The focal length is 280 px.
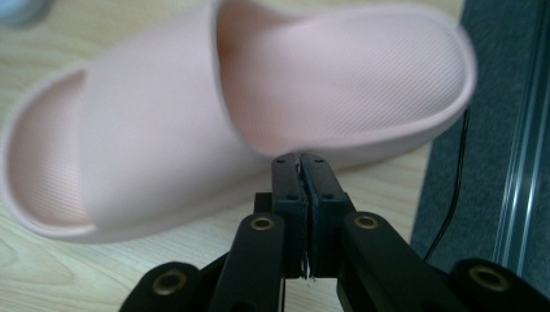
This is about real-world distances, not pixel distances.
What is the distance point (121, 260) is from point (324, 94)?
15.6cm

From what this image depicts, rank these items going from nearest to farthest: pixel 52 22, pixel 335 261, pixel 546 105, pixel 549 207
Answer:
1. pixel 335 261
2. pixel 52 22
3. pixel 549 207
4. pixel 546 105

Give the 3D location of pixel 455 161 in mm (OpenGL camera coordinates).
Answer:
(522, -18, -807)

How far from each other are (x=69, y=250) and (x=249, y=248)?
0.160 m

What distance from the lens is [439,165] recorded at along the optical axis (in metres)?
0.806

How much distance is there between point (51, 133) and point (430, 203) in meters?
0.865

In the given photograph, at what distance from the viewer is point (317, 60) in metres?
0.176

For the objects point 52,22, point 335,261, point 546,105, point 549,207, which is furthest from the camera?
point 546,105

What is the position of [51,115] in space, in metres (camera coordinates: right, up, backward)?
(-0.136, 0.025, -0.171)

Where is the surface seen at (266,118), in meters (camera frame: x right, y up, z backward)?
(-0.005, 0.023, -0.174)

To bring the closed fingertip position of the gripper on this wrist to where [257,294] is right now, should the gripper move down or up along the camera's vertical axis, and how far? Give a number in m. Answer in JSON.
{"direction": "down", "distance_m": 0.018}

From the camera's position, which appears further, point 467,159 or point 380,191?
point 467,159

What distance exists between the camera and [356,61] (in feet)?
0.564

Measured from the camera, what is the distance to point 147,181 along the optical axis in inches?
4.97

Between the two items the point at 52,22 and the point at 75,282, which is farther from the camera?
the point at 52,22

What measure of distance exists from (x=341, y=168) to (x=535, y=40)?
1.093 meters

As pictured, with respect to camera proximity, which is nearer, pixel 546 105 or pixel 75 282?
pixel 75 282

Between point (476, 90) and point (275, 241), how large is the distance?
3.289 ft

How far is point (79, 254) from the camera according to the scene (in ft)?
0.541

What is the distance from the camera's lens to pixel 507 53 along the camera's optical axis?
2.816 feet

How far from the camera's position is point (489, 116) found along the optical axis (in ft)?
2.703

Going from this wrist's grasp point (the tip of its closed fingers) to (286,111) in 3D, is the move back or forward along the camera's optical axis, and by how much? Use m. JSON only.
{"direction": "forward", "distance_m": 0.062}

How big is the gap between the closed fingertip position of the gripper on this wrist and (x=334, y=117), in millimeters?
70

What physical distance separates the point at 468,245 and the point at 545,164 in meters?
0.322

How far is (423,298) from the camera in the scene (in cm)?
4.8

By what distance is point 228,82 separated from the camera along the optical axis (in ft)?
0.588

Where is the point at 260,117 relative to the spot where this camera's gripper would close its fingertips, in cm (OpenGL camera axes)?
(-1.8, 3.0, -6.2)
